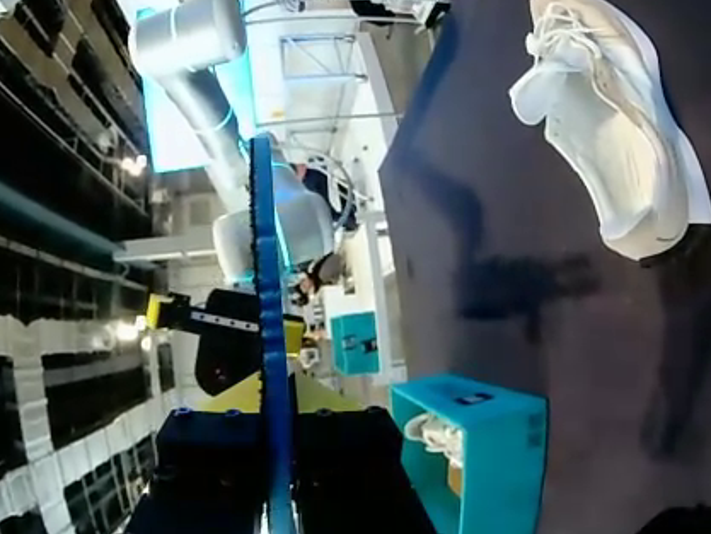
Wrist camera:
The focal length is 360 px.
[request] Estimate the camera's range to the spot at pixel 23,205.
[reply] From the viewpoint of this photo, the spot at pixel 23,205 is 2825 millimeters away.
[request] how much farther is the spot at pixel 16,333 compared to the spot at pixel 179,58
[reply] With the spot at pixel 179,58 set to zero depth, the spot at pixel 16,333 sits at 2406 millimeters.
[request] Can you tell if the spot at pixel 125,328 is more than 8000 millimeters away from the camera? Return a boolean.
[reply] False
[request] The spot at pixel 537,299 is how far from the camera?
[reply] The depth of the spot at pixel 537,299 is 466 millimeters.
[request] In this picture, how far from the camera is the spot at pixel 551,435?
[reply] In this image, the depth of the spot at pixel 551,435 is roughly 420 millimeters.
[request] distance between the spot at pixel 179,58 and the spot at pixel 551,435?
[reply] Going straight from the spot at pixel 179,58 to the spot at pixel 551,435 covers 775 millimeters.
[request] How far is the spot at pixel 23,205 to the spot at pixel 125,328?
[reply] The distance from the spot at pixel 23,205 to the spot at pixel 125,328 is 3332 millimeters.
